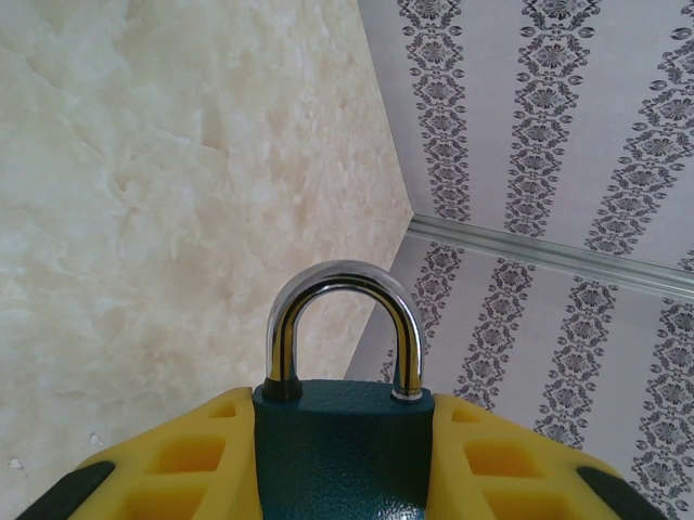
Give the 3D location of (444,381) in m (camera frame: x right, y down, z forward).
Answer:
(0.182, 0.207, 0.743)

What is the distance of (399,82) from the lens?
1.879 feet

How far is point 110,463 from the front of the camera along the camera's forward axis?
2.47 inches

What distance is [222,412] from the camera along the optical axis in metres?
0.083

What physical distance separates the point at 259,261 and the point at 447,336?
0.462m

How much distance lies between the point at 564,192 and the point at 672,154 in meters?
0.148

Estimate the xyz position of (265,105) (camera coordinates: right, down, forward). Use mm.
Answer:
(-66, -140, 377)

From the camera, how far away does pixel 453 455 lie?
6.8 centimetres

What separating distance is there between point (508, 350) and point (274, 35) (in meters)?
0.615

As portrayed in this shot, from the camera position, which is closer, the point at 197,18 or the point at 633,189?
the point at 197,18

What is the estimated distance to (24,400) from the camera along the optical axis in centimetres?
25.4

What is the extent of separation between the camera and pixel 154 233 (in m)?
0.308

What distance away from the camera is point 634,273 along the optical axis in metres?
0.717

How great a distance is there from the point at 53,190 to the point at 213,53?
152 mm

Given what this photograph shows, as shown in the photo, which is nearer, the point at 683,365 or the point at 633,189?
the point at 633,189

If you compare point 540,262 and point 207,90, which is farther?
point 540,262

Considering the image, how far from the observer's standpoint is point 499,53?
0.484m
